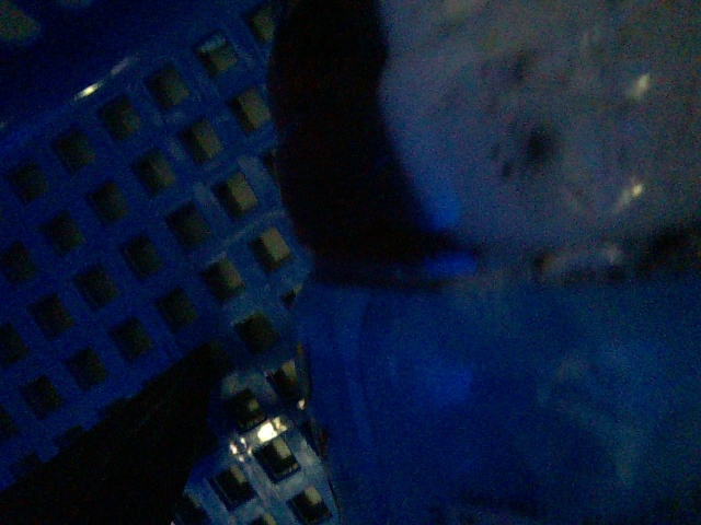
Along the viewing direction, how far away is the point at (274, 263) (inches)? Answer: ~4.0 in.
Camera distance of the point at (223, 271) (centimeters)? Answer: ~10.2 cm.
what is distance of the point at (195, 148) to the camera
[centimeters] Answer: ~10.0 cm.
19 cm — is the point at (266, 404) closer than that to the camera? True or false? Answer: True.
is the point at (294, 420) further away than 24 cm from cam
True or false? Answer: False.
